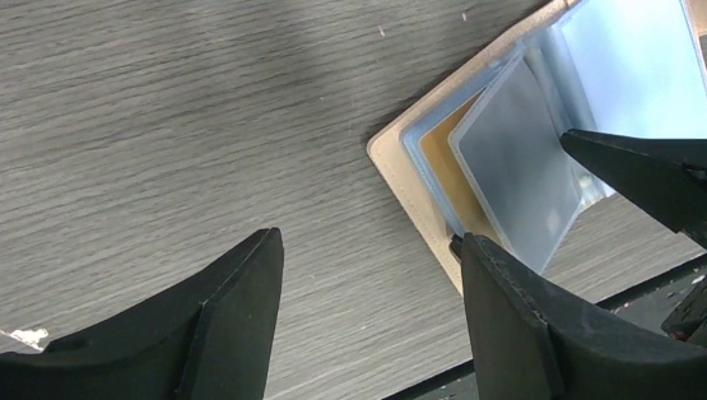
Please determine whether the surface at (x=361, y=350) is closer to the camera than the surface at (x=508, y=73). Return a boolean.
Answer:
False
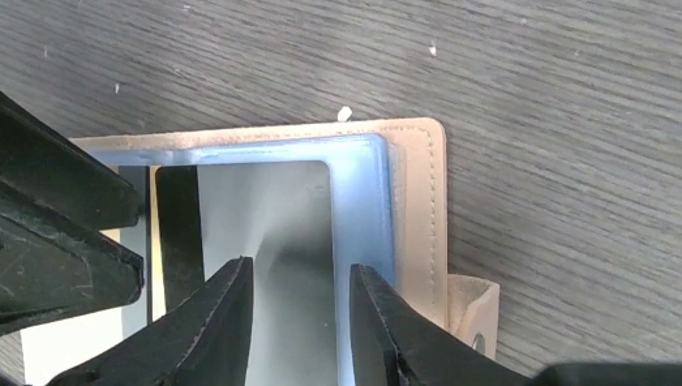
Please determine whether the surface at (x=600, y=93) is closer to the camera than the surface at (x=140, y=24). Return a boolean.
Answer:
True
